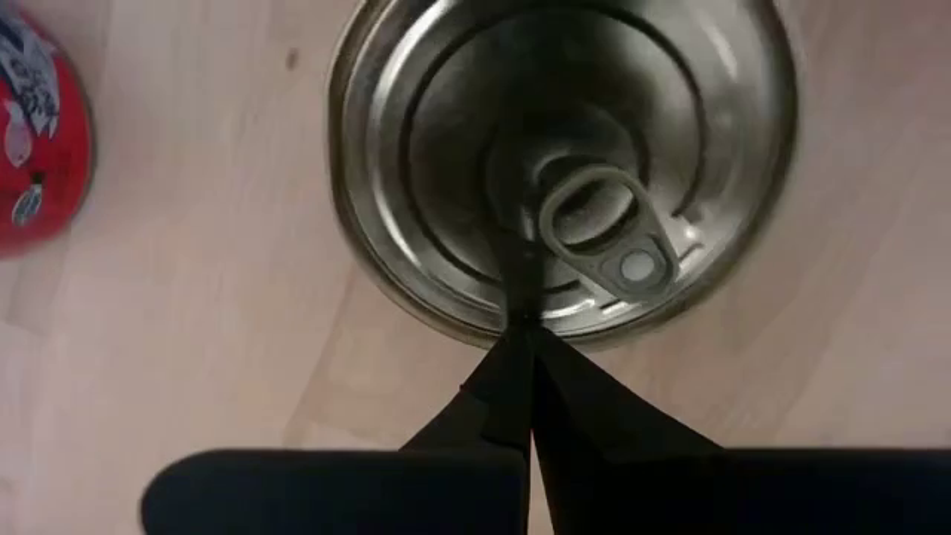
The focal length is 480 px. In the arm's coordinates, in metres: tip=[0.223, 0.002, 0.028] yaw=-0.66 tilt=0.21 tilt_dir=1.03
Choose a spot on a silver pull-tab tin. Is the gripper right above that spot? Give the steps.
Silver pull-tab tin: at (565, 149)
Where the gripper would land: (516, 318)
Gap right in the picture ≈ 0.013 m
Gap up in the picture ≈ 0.049 m
Picture right, in the arm's axes = (cos(yaw), sin(yaw)) = (cos(-0.66), sin(-0.66)) = (0.790, -0.613)
Picture up, in the arm's axes = (-sin(yaw), cos(yaw)) = (0.613, 0.790)
Move = gap right × picture right + gap up × picture up = 0.013 × (0.790, -0.613) + 0.049 × (0.613, 0.790) = (0.040, 0.031) m
Goal = tip + move = (0.223, 0.002) + (0.040, 0.031) = (0.263, 0.033) m
Distance to move = √(0.040² + 0.031²) = 0.051 m
Lined up (within 0.02 m)? 0.051 ≥ 0.02, so no
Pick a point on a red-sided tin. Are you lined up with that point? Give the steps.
Red-sided tin: at (36, 134)
Where the gripper would land: (516, 318)
Gap right in the picture ≈ -0.132 m
Gap up in the picture ≈ 0.054 m
Picture right, in the arm's axes = (cos(yaw), sin(yaw)) = (cos(-0.66), sin(-0.66)) = (0.790, -0.613)
Picture up, in the arm's axes = (-sin(yaw), cos(yaw)) = (0.613, 0.790)
Move = gap right × picture right + gap up × picture up = -0.132 × (0.790, -0.613) + 0.054 × (0.613, 0.790) = (-0.071, 0.124) m
Goal = tip + move = (0.223, 0.002) + (-0.071, 0.124) = (0.152, 0.126) m
Distance to move = √((-0.071)² + 0.124²) = 0.143 m
Lined up (within 0.02 m)? 0.143 ≥ 0.02, so no
